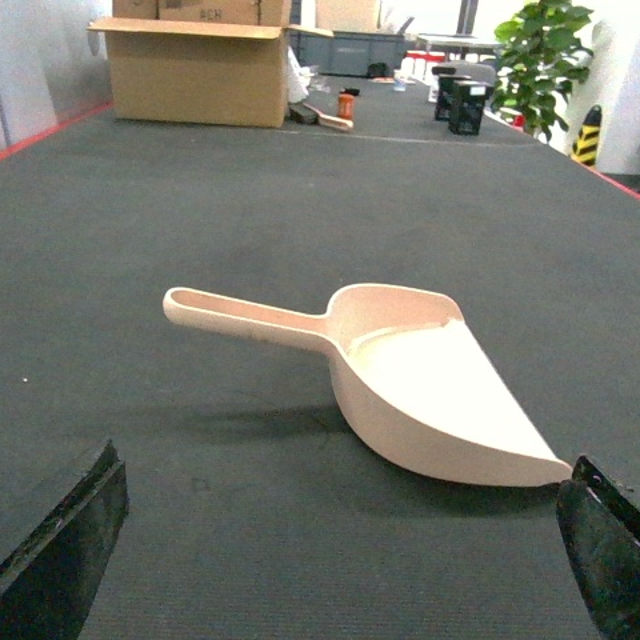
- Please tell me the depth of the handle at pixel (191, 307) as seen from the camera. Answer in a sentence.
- From the lens, the handle at pixel (191, 307) is about 363 millimeters away.
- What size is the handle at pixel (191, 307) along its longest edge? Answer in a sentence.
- A ruler laid along the handle at pixel (191, 307) would read about 118 millimeters.
